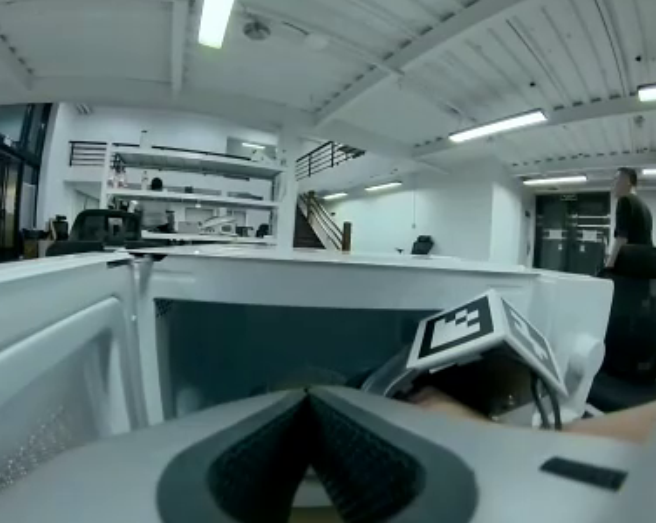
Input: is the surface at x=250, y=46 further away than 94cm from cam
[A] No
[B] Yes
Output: [B]
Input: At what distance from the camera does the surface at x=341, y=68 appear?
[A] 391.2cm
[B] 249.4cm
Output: [B]
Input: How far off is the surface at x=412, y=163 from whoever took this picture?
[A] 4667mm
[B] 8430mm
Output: [A]
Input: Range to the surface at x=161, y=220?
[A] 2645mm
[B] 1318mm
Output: [A]
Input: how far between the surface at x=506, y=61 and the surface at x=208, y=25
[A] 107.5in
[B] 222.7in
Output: [A]
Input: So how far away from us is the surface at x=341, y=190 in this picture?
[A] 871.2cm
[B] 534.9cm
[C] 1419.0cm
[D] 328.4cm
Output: [B]
